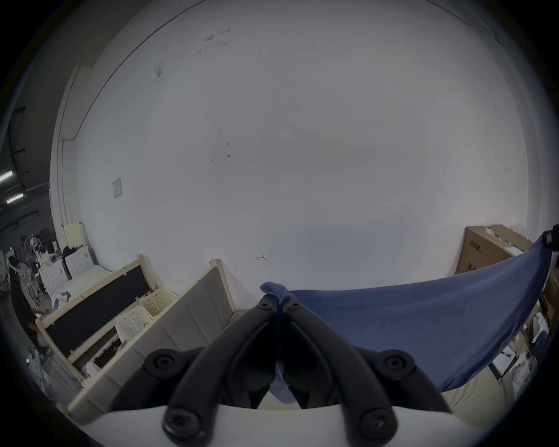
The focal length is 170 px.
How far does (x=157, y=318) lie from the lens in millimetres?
459

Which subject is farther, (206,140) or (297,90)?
(206,140)

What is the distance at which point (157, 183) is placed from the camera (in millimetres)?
865

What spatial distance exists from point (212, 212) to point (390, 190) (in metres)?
0.89

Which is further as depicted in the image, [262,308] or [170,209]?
[170,209]

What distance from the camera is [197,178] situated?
2.619 feet

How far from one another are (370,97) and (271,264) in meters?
0.96

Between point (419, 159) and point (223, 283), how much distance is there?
123.4 cm

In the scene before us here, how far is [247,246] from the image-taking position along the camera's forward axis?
85.1 centimetres

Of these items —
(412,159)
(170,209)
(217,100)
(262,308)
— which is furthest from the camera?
(170,209)

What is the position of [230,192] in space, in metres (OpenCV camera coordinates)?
(-0.245, -0.157, 0.784)

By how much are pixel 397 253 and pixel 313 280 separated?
0.47 m

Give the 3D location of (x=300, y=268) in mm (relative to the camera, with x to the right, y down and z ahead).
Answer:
(107, 225, 826)

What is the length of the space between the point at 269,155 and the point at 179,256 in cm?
87.6

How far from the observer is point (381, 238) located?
0.70m

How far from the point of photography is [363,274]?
0.77m

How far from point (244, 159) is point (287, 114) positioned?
0.29m

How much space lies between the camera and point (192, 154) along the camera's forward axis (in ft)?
2.51

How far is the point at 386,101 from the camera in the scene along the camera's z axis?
1.660 feet

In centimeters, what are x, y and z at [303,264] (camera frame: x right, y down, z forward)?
(12.2, 20.6, 81.8)

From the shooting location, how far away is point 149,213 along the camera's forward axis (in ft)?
3.11

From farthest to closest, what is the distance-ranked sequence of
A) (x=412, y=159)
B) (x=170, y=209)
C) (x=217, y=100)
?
(x=170, y=209)
(x=217, y=100)
(x=412, y=159)
